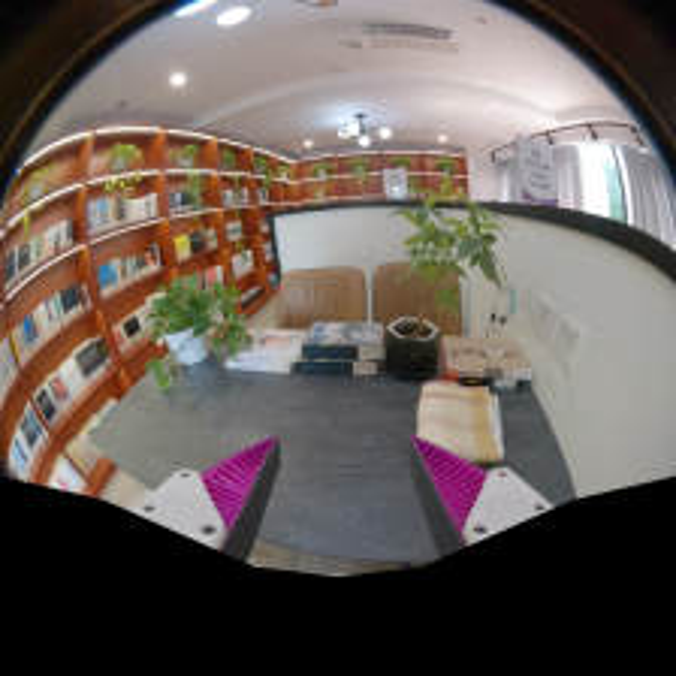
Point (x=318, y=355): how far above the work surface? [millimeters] 52 mm
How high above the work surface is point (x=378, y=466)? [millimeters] 0 mm
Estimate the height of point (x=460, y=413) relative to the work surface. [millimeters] 37 mm
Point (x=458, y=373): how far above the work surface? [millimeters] 37 mm
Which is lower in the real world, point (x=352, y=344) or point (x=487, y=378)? Point (x=487, y=378)
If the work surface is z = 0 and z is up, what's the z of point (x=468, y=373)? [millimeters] 38 mm
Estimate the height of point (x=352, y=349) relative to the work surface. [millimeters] 67 mm
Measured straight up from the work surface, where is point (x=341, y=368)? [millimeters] 15 mm
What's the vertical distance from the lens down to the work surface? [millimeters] 415 mm
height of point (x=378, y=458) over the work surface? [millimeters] 0 mm
